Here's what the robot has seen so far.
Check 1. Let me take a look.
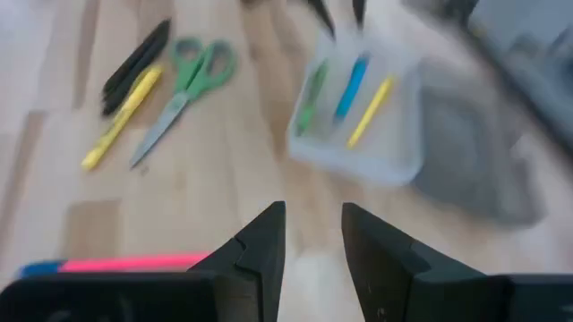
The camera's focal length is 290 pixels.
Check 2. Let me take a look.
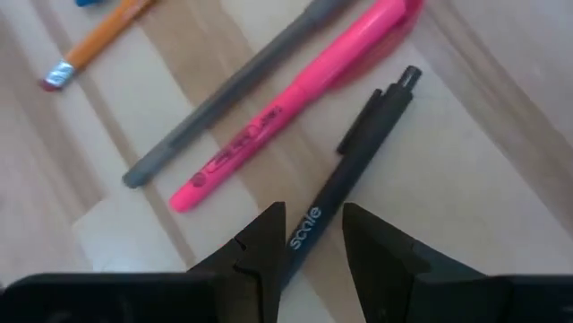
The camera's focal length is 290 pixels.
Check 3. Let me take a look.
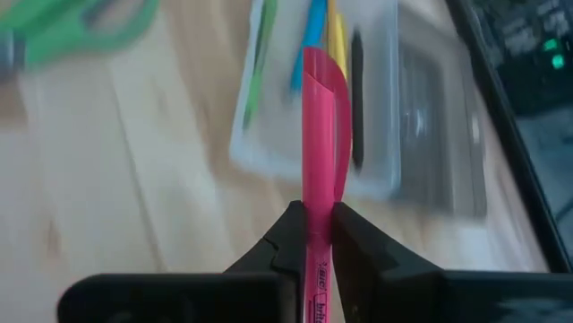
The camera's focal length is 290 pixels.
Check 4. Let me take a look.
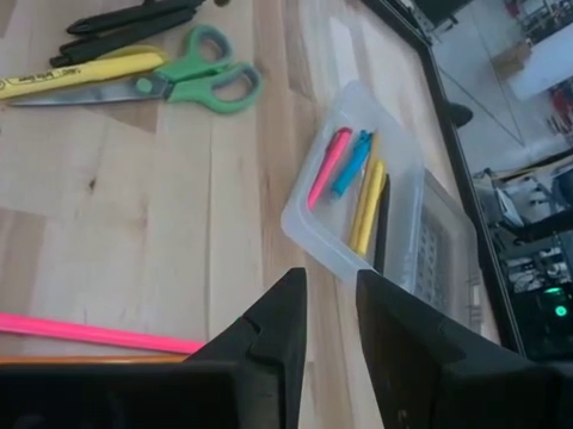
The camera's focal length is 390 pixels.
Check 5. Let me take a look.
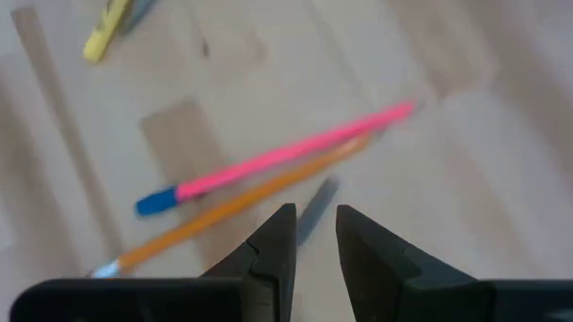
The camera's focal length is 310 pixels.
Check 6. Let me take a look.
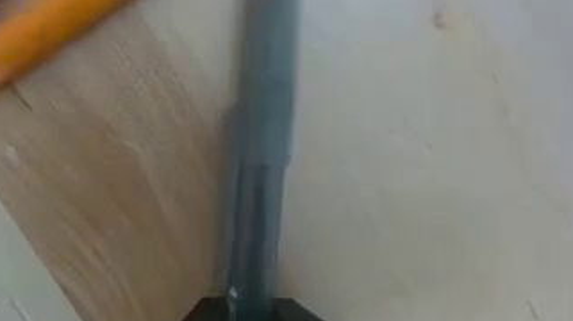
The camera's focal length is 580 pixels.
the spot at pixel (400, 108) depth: 10.3 cm
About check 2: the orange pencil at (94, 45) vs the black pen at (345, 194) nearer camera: the black pen
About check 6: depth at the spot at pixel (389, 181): 10.3 cm
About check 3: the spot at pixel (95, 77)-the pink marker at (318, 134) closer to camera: the pink marker at (318, 134)
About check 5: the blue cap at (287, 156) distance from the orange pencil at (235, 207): 4.2 cm
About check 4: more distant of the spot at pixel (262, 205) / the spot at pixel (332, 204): the spot at pixel (332, 204)
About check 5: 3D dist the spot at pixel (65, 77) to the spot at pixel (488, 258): 27.9 cm
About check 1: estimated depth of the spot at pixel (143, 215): 23.9 cm
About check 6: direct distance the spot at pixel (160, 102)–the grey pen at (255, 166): 1.9 cm
